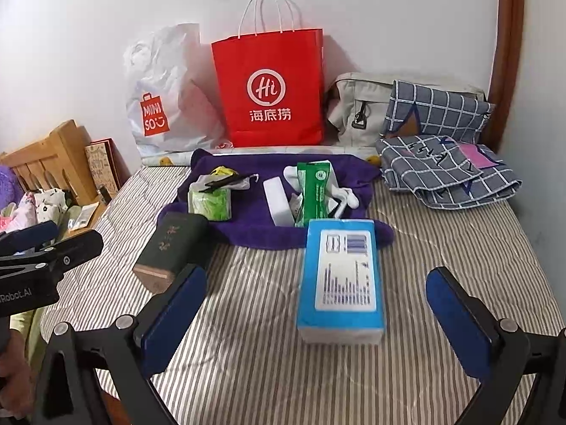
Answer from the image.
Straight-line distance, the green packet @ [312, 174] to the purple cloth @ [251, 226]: 0.131 m.
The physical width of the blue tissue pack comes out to 0.089 m.
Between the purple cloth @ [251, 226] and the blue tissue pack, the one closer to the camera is the blue tissue pack.
